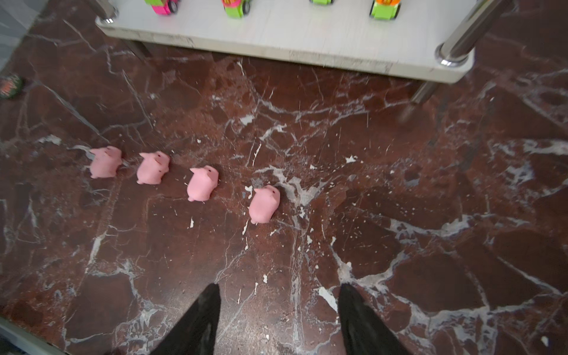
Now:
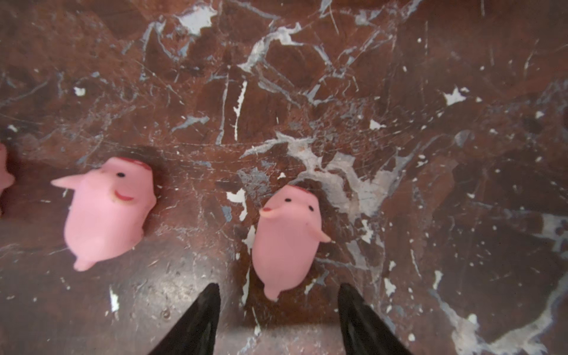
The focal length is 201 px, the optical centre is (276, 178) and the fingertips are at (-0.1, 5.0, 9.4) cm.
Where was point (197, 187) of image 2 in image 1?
[234, 182]
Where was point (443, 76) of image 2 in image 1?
[346, 150]
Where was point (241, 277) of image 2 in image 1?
[244, 222]
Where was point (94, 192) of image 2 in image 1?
[200, 173]
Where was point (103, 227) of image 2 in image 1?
[201, 187]
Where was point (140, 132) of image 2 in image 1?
[217, 158]
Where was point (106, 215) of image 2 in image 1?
[203, 182]
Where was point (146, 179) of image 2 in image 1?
[216, 175]
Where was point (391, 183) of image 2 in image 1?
[316, 193]
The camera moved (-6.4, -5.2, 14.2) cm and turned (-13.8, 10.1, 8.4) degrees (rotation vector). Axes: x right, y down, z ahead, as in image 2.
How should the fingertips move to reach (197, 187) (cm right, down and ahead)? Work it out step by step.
Same point in image 1: (234, 182)
Lens distortion: small
With the camera's turn undone = (234, 182) rotated by (13.8, -10.1, -8.4) degrees = (191, 141)
Parallax in y = 141 - 187 = -46 px
Pixels from centre = 141 - 178 = -37 px
Depth = (focal length * move down - pixels from centre * move ahead) / parallax = (201 * (-5.2) - (-37) * 14.2) / (-46) = (-1045.2 - (-525.4)) / (-46) = -519.8 / (-46) = 11.3 cm
Right of the camera = (x - centre x) * depth / focal length = (197 - 276) * 11.3 / 201 = -4.4 cm
Down from the camera = (y - centre y) * depth / focal length = (187 - 178) * 11.3 / 201 = 0.5 cm
From the fingertips = (right, down, depth) - fingertips = (-4.4, 0.5, 11.3) - (-0.1, 5.0, 9.4) = (-4.3, -4.5, 1.9) cm
Would closing now pinch that exact spot? no
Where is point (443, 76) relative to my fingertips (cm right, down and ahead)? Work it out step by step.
Same point in image 1: (346, 150)
Lens distortion: small
With the camera's turn undone = (346, 150) rotated by (13.8, -10.1, -8.4) degrees = (303, 92)
Parallax in x = 303 - 443 = -140 px
Pixels from centre = 303 - 276 = 27 px
Depth = (focal length * move right - pixels from centre * move ahead) / parallax = (201 * (-6.4) - 27 * 14.2) / (-140) = (-1286.4 - 383.4) / (-140) = -1669.8 / (-140) = 11.9 cm
Right of the camera ~ 9.9 cm
Down from the camera ~ -5.7 cm
From the fingertips = (right, down, depth) - fingertips = (9.9, -5.7, 11.9) - (-0.1, 5.0, 9.4) = (10.0, -10.7, 2.5) cm
Would closing now pinch that exact spot? no
